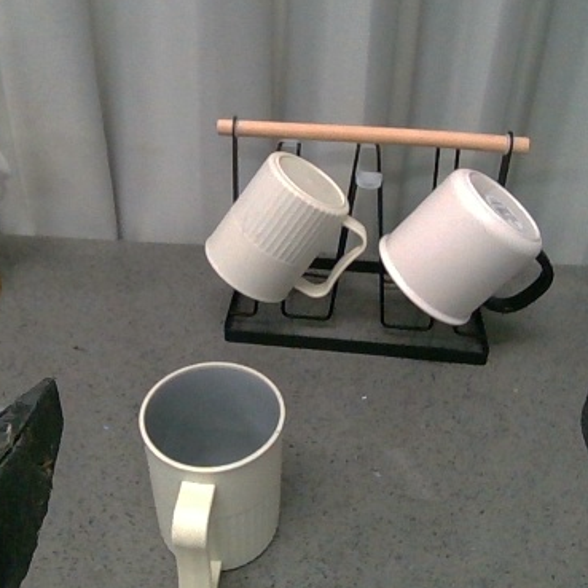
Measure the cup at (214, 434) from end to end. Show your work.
Real span ≈ 12.1 cm
Opposite edges: (201, 363), (240, 565)
Span in the image = √((240 − 201)² + (565 − 363)²) = 206 px
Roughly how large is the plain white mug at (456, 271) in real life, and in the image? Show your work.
Real span ≈ 11.0 cm
Opposite edges: (419, 307), (523, 208)
Span in the image = √((523 − 419)² + (307 − 208)²) = 144 px
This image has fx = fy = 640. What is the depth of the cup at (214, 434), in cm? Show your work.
Distance from the camera = focal length × real span / span in the image = 640 × 12.1 / 206 = 37.6 cm
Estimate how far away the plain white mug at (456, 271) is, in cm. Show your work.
Distance from the camera = focal length × real span / span in the image = 640 × 11.0 / 144 = 48.9 cm
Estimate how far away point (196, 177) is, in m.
0.662
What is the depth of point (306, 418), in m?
0.482
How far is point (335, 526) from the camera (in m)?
0.400
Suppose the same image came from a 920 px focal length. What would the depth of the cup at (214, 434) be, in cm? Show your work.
Distance from the camera = focal length × real span / span in the image = 920 × 12.1 / 206 = 54.0 cm
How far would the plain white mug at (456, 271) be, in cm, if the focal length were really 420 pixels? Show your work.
Distance from the camera = focal length × real span / span in the image = 420 × 11.0 / 144 = 32.1 cm
